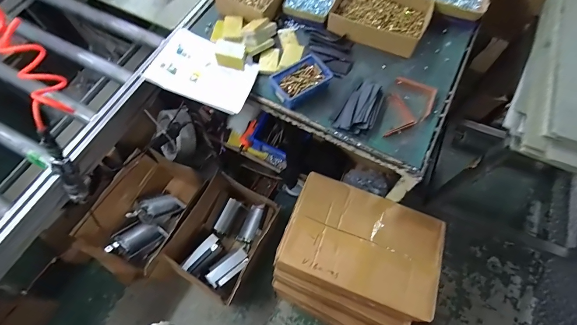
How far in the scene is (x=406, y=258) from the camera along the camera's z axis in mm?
828

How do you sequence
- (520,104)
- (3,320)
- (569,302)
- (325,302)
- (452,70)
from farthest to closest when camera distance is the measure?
(569,302)
(3,320)
(325,302)
(452,70)
(520,104)

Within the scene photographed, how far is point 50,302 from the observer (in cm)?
121.0

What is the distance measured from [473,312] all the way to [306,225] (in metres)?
0.961

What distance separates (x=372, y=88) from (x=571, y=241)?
1170mm

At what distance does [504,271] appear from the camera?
1.355m

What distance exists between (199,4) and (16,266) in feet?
3.824

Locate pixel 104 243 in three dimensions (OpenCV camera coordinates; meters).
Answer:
(-0.742, 0.326, 1.241)

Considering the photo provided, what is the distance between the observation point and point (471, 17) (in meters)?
0.908

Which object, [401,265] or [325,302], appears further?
[325,302]

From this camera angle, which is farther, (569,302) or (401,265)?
(569,302)

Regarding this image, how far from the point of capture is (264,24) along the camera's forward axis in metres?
0.844

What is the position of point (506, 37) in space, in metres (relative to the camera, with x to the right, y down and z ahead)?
(0.823, -0.473, 1.161)

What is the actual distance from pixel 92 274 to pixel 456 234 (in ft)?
5.415

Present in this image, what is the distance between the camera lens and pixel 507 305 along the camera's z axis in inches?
51.36

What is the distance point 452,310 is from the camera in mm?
1287

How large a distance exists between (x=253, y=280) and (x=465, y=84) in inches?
48.24

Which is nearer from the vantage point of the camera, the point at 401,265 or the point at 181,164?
the point at 401,265

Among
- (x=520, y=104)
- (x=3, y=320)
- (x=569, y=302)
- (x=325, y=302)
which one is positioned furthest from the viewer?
(x=569, y=302)

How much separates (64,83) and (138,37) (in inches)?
13.33

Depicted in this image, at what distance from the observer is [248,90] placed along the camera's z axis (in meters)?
0.801

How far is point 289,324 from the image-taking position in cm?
128.6

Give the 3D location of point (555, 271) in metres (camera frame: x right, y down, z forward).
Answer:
(1.183, 0.482, 1.364)
